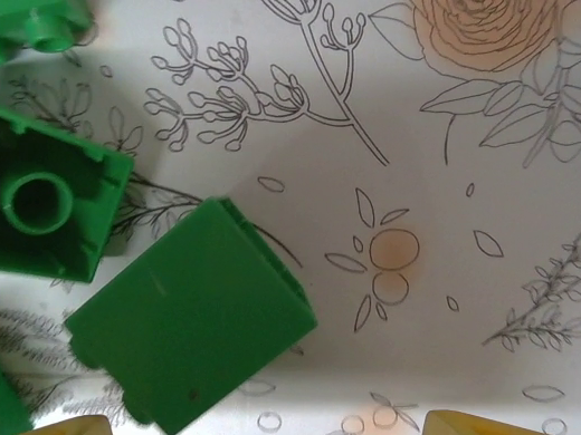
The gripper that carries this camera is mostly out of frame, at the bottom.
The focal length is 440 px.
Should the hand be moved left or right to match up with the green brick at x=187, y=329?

Hmm, left.

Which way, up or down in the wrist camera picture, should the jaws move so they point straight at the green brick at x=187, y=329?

It has to go up to point at the green brick at x=187, y=329.

